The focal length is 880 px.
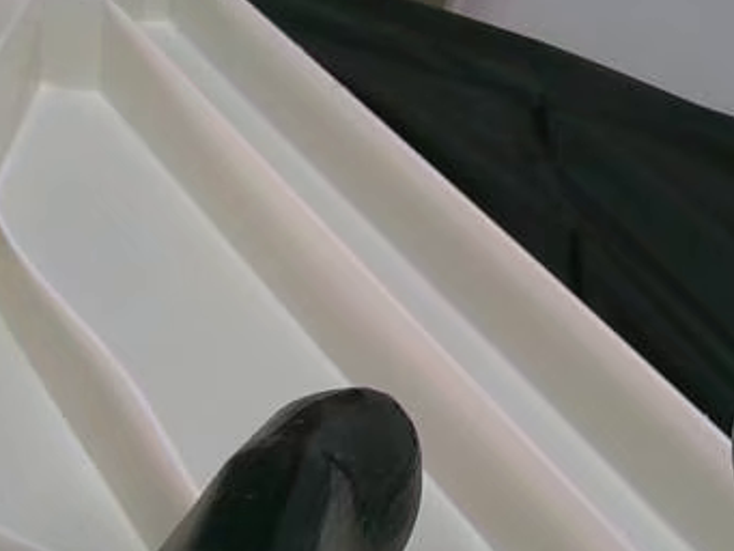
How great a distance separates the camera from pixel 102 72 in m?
0.273

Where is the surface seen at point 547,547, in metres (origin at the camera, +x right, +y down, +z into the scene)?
(0.037, 0.057, 0.173)

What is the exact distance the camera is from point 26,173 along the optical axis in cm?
23.1

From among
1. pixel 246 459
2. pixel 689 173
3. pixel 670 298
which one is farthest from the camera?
pixel 689 173

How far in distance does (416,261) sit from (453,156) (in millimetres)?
101

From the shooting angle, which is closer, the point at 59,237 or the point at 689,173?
the point at 59,237

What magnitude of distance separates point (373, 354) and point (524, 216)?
4.96 inches

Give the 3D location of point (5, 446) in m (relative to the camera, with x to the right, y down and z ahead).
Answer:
(-0.064, 0.031, 0.164)

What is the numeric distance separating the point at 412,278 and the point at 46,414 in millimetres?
110

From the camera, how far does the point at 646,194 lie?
0.353 m

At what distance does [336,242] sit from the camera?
223 mm

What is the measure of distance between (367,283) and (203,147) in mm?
66

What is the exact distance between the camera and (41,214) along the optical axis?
0.724 ft

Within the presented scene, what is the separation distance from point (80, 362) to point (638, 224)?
225 millimetres

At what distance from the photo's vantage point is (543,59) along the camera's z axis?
0.459 m

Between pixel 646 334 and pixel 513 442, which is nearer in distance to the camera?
pixel 513 442

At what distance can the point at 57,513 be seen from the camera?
0.523 feet

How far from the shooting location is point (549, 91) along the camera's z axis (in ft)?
1.374

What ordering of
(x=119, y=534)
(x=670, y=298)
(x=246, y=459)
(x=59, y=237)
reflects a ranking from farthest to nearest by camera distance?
(x=670, y=298), (x=59, y=237), (x=119, y=534), (x=246, y=459)

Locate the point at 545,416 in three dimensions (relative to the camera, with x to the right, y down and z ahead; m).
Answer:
(0.044, 0.035, 0.208)

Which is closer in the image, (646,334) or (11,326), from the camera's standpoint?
(11,326)

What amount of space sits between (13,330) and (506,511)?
0.113 meters

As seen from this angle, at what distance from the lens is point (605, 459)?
7.72 inches
